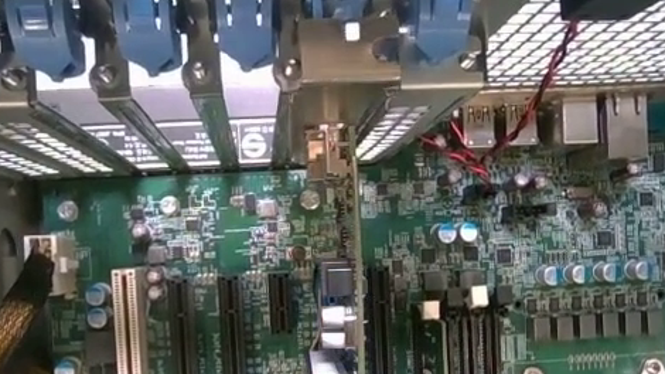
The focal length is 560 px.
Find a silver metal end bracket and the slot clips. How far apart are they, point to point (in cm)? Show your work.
Silver metal end bracket: at (331, 67), depth ≈ 12.4 cm
Slot clips: at (147, 24), depth ≈ 10.8 cm
Gap across the image ≈ 3.7 cm
Depth gap = 12.4 − 10.8 = 1.6 cm
Straight-line distance = √(gap across the image² + depth gap²) = √(3.7² + 1.6²) = 4.0 cm
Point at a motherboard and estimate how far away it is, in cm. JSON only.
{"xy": [480, 286], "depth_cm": 22.0}
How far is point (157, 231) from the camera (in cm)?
22.8
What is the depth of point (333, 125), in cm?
16.0
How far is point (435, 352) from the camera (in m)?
0.24
